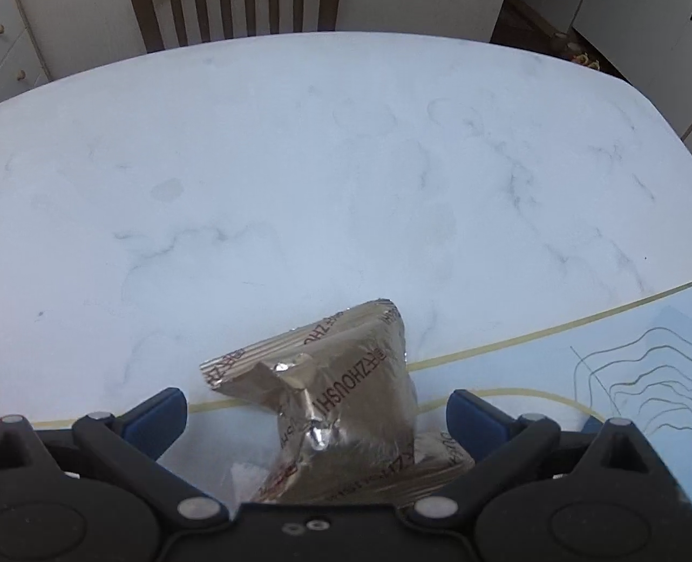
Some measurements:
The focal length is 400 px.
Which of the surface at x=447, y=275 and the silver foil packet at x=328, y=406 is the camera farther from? surface at x=447, y=275
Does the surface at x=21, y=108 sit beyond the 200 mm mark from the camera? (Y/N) Y
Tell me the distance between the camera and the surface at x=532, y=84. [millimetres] 324
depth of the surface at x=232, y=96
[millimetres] 266
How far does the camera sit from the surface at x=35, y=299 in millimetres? 181
